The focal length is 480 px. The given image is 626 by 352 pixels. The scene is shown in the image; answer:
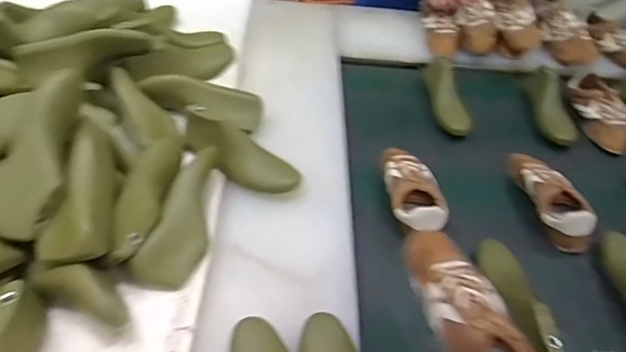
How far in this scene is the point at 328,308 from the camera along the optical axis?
27.36 inches

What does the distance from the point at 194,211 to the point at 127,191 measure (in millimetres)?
106

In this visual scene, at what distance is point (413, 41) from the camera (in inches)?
52.87

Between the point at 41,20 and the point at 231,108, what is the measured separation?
46.5 cm

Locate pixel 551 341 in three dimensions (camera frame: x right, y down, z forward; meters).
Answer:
(0.336, 0.233, 0.671)

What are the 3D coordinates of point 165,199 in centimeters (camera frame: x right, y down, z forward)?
(-23.0, 3.7, 74.1)

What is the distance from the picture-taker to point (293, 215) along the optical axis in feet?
2.662

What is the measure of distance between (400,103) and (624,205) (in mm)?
547

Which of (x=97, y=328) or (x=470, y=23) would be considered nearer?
(x=97, y=328)

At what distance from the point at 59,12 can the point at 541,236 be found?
109.7cm

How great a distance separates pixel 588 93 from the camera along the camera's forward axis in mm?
1221

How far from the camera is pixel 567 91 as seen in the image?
48.59 inches

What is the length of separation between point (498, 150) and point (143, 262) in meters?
0.799

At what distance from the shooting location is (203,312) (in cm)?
67.6

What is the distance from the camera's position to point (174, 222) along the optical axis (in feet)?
2.401

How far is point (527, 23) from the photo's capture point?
128.5cm

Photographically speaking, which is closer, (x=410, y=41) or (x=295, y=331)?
(x=295, y=331)

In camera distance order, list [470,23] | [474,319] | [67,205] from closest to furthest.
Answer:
[474,319] → [67,205] → [470,23]

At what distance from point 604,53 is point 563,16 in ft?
0.545

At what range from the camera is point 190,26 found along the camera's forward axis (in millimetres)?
1327

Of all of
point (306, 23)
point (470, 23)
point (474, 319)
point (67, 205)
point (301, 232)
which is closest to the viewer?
point (474, 319)

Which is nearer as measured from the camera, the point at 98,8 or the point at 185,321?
the point at 185,321

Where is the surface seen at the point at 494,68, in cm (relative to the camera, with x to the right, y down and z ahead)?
(50.6, -29.9, 133.1)
